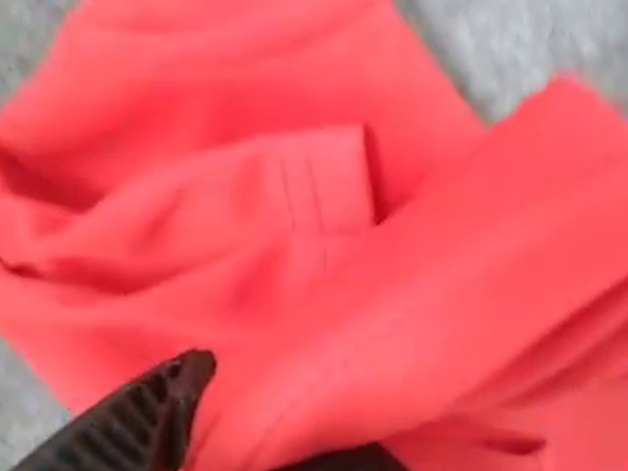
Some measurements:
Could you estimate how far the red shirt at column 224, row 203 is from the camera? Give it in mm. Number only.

171

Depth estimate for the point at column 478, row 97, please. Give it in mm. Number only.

190

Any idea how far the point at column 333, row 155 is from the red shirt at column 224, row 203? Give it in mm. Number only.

27

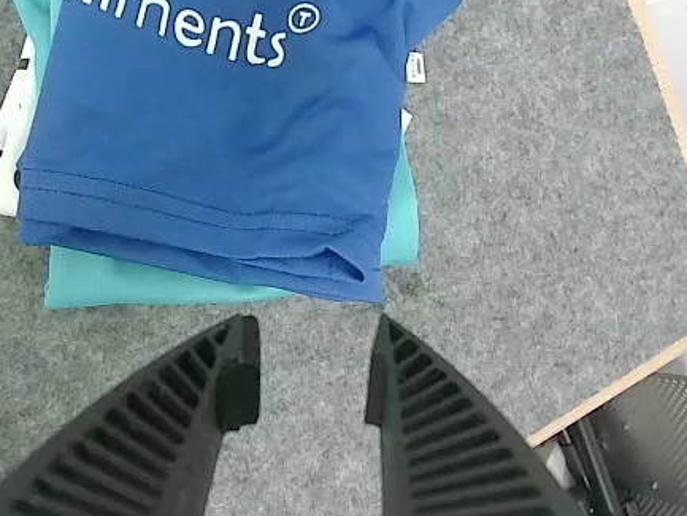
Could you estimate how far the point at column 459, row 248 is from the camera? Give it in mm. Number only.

371

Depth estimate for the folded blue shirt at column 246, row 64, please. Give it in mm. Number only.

263

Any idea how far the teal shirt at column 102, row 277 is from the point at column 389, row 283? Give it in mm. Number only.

147

